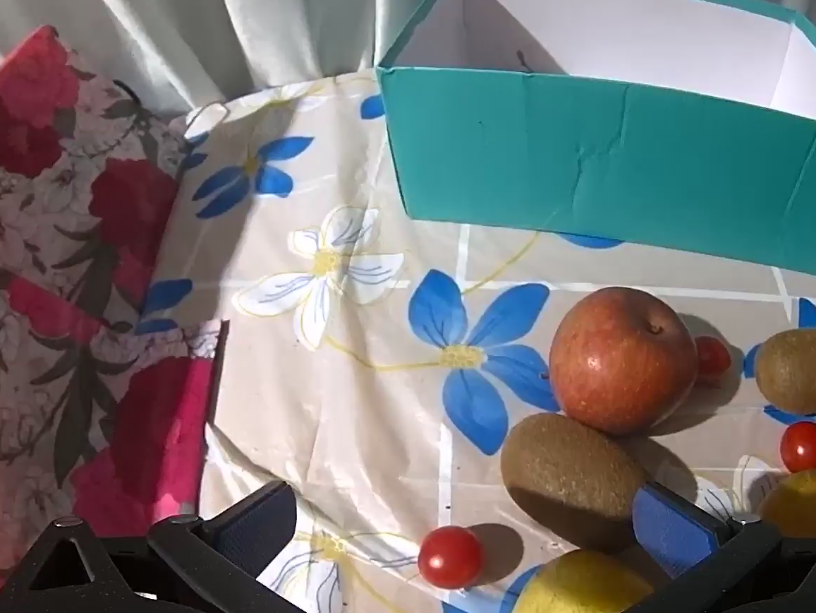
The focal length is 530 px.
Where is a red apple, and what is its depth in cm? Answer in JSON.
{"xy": [623, 353], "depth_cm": 20.1}
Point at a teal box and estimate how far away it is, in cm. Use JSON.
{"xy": [549, 98], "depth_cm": 23.2}
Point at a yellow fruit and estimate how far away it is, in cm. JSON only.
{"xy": [580, 589], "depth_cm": 16.6}
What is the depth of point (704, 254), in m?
0.30
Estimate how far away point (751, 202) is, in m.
0.25
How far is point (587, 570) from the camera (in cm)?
17.4
